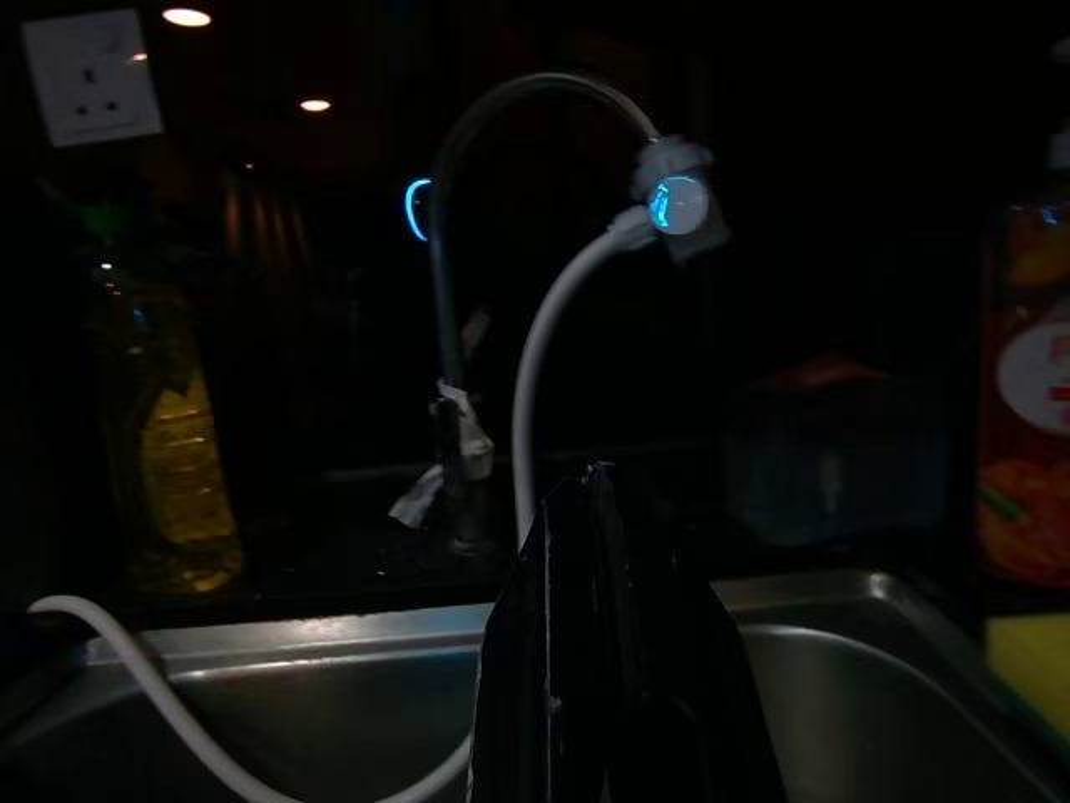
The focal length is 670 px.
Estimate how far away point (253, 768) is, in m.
0.398
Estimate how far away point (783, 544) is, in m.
0.437
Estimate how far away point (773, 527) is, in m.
0.438
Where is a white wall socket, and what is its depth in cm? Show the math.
Position in the image: (87, 57)
Edges: (38, 89), (147, 66)
Apparent span = √((147 − 38)² + (89 − 66)²) = 111 px
Physical span ≈ 7.8 cm
Distance from the camera = focal length × physical span / apparent span = 670 × 7.8 / 111 = 47.1 cm
